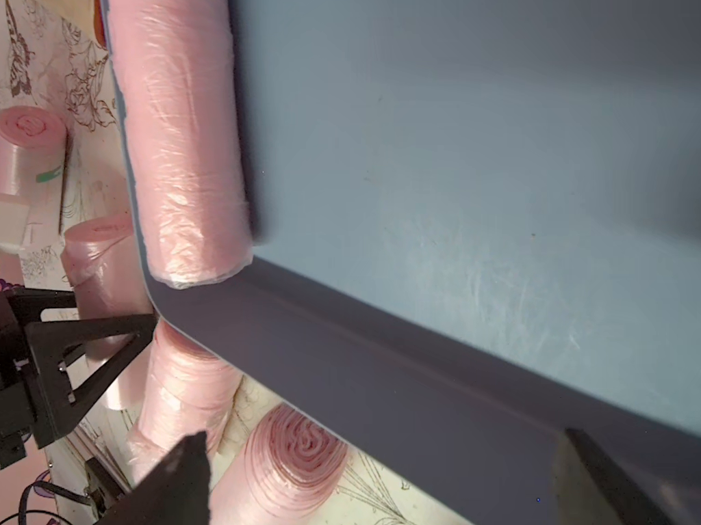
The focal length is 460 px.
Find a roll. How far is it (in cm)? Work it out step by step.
Pixel: (168, 16)
Edges: (124, 117), (234, 106)
Size in pixels = sqrt((234 - 124)^2 + (117 - 106)^2) = 111 px
Real size ≈ 4.7 cm
Distance = focal length * real size / size in pixels = 460 * 4.7 / 111 = 19.5 cm
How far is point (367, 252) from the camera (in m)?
0.20
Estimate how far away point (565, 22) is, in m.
0.13
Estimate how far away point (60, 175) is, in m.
0.40
